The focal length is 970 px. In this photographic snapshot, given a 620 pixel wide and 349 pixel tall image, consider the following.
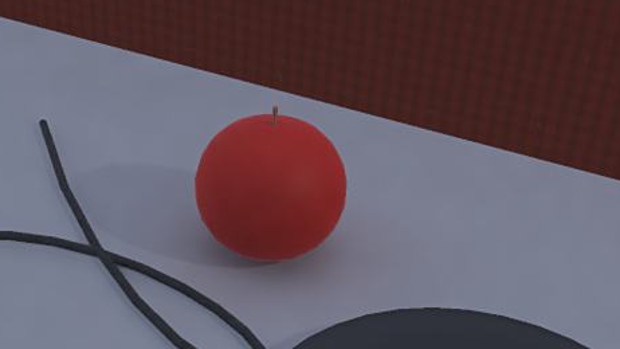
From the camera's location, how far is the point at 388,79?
0.96 metres

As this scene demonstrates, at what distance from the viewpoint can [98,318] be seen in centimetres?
45.6

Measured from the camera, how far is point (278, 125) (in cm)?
48.1

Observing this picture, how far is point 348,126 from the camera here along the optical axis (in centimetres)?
63.9

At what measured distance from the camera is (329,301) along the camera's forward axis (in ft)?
1.57

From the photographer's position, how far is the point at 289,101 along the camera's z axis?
66.5 centimetres
